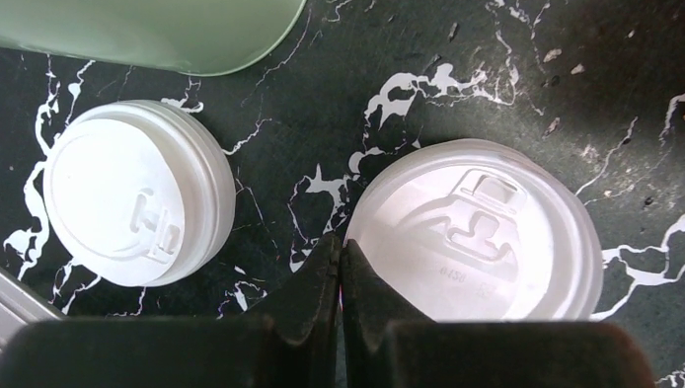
> How far does the camera sit from the spot at pixel (395, 26)?
approx. 0.182 metres
> How far away does the spot at pixel (331, 194) sit from the point where this was shot?
approx. 0.202 metres
> Find which of the spot at pixel (530, 175) and the spot at pixel (257, 206) lies farther from the camera.
the spot at pixel (257, 206)
> Distance of the spot at pixel (127, 274) from the lens?
approx. 0.200 metres
> Which object, the spot at pixel (204, 14) or the spot at pixel (228, 285), has more distance to the camera?
the spot at pixel (228, 285)
> How far do you reckon the spot at pixel (127, 274) is from the spot at pixel (257, 206)?
approx. 0.068 metres
